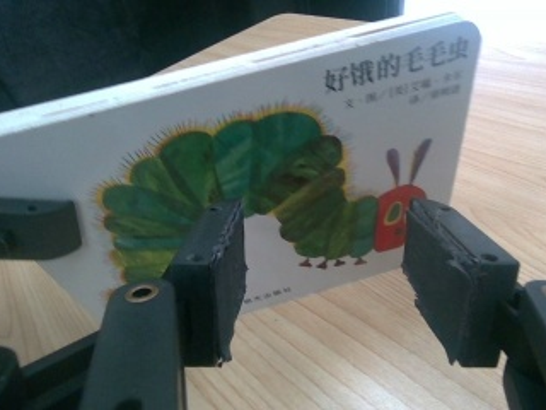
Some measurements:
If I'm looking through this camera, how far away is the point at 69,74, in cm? Looks like 103.3 cm.
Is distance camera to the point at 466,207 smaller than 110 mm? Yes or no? No
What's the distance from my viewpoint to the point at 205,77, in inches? Estimated at 4.7 in.
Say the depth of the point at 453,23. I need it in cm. Somewhere near 12.1 cm.
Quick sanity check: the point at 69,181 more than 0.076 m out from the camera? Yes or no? Yes
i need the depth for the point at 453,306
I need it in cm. 7.4 cm, roughly.
